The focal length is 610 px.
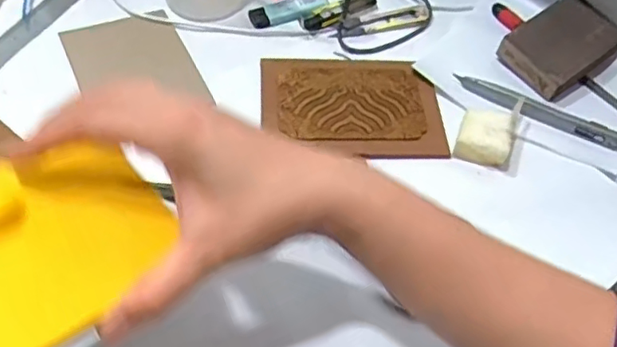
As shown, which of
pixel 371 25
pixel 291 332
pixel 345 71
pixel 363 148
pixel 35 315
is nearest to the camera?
pixel 35 315

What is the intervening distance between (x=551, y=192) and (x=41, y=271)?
0.388 m

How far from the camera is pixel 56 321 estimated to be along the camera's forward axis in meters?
0.278

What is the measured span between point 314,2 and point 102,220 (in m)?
0.377

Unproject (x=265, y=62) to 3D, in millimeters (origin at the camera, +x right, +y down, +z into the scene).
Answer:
(-39, -102, 563)

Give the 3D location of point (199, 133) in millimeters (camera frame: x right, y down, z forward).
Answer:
(-50, -18, 283)

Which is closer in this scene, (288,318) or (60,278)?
(60,278)

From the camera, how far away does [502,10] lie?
62.7cm

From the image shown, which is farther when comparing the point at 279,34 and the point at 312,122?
the point at 279,34

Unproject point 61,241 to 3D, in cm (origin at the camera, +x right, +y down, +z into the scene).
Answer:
(-12.0, 3.3, 29.8)

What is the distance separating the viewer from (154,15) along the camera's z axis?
1.962ft

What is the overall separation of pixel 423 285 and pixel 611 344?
9.4cm

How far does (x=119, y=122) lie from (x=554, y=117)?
40.9 cm

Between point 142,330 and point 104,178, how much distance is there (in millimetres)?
122

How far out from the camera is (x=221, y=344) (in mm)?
395

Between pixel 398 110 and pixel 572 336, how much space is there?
277 millimetres

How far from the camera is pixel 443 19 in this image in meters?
0.640

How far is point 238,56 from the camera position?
22.48 inches

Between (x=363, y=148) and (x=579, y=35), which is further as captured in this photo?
(x=579, y=35)

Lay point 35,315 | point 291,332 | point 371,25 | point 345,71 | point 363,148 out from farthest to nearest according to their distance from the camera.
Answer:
point 371,25 > point 345,71 > point 363,148 > point 291,332 > point 35,315

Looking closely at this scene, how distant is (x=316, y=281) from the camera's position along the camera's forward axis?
427 millimetres

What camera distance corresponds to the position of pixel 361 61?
561 mm

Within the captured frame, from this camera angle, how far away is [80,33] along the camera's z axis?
0.572 metres
